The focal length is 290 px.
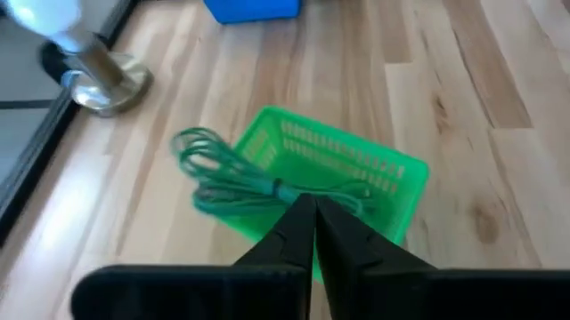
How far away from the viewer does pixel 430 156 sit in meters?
0.27

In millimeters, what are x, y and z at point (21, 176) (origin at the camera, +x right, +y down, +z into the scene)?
(-297, 15, 320)

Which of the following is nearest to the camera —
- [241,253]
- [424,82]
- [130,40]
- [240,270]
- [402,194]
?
[240,270]

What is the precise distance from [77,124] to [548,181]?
51.0cm

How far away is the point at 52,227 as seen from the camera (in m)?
0.30

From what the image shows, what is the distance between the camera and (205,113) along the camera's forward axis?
34.1 centimetres

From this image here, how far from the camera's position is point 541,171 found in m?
0.25

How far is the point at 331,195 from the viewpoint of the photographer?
22.7 centimetres

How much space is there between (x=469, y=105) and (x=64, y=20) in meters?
0.43

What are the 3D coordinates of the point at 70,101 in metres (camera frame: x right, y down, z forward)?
(-0.283, -0.080, 0.374)

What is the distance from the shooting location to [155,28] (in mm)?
442

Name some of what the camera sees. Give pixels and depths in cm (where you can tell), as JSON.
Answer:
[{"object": "coiled cable", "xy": [258, 188]}, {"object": "green basket", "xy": [357, 164], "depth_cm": 24.9}]

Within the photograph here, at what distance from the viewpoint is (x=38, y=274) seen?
0.892 feet

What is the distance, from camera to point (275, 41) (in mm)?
385

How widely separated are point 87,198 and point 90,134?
0.09 m

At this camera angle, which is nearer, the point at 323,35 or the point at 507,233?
the point at 507,233

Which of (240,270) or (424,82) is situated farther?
(424,82)
